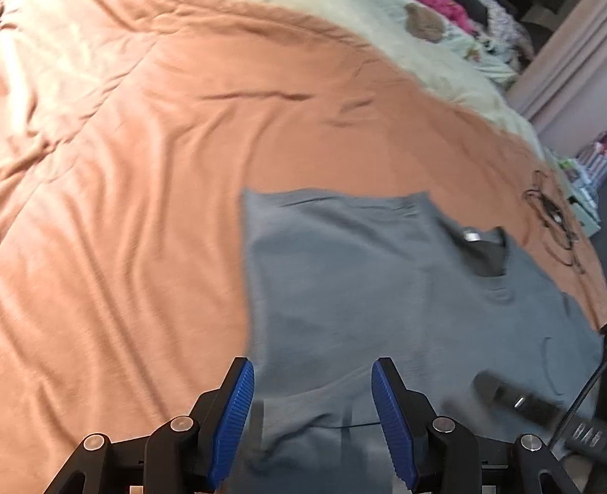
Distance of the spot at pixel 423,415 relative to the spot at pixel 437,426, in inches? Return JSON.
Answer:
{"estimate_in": 0.3}
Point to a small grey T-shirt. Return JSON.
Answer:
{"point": [357, 287]}
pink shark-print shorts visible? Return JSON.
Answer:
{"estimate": false}
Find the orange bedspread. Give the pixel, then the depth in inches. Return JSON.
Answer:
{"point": [107, 187], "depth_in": 8.8}
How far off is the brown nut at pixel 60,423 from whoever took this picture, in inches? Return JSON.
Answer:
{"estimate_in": null}
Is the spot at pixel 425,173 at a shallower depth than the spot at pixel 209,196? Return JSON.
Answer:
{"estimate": false}
